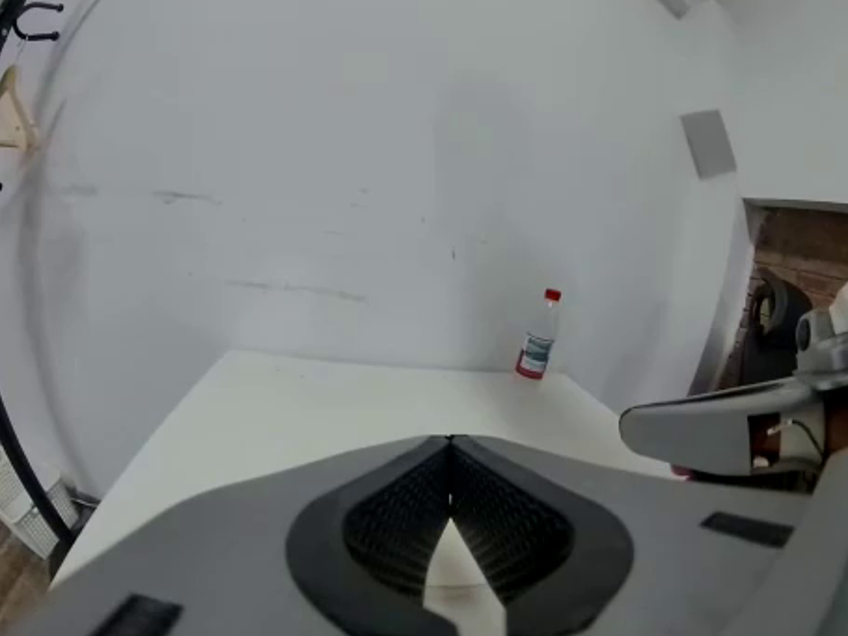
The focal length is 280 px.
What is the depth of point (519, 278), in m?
0.64
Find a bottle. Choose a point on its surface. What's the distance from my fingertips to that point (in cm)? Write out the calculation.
Where the fingertips would meet: pixel (467, 417), depth ≈ 11.0 cm
Bottle: pixel (545, 329), depth ≈ 56.5 cm
Ahead = object depth - fingertip depth = 56.5 - 11.0 = 45.5 cm
Right of the fingertips ≈ 19.3 cm
Down from the fingertips ≈ 3.1 cm
Distance = √(ahead² + right² + down²) = √(45.5² + 19.3² + 3.1²) = 49.5 cm
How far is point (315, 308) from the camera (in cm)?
53.0
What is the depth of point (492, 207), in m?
0.59
